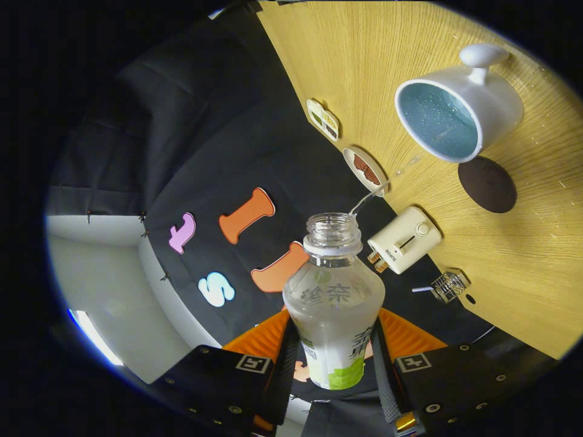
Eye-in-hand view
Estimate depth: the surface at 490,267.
~22.6 cm
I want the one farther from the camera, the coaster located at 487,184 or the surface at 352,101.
The surface at 352,101
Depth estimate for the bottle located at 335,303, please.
~9.1 cm
